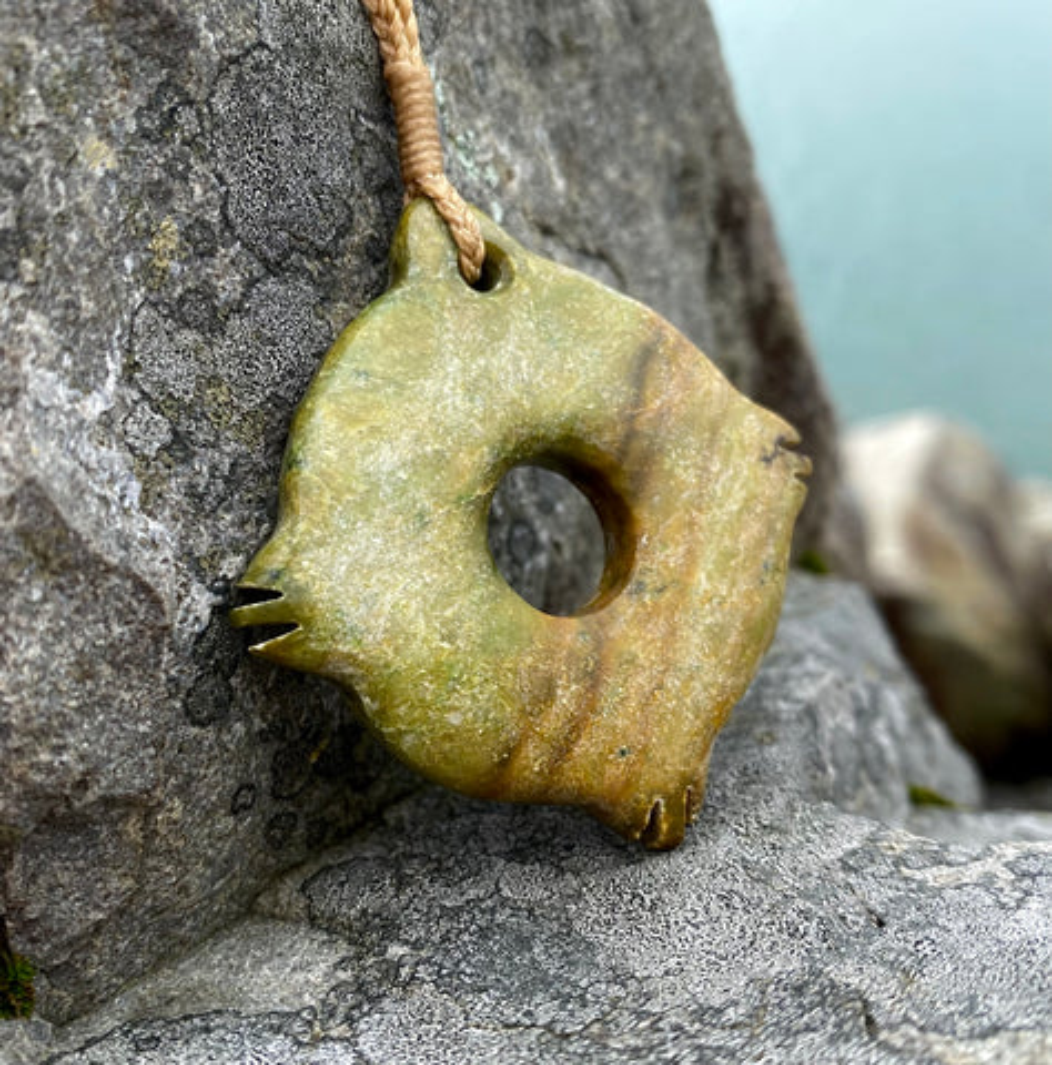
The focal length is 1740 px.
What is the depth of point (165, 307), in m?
0.14
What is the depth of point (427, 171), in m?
0.15
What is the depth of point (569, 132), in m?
0.19
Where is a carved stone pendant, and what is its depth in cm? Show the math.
Pixel: (442, 577)
Opposite edges: (402, 218), (678, 839)
Size in pixels = √((678 - 402)² + (839 - 218)²) = 680 px
Actual size ≈ 5.8 cm
Depth = focal length · actual size / size in pixels = 1740 · 5.8 / 680 = 14.8 cm
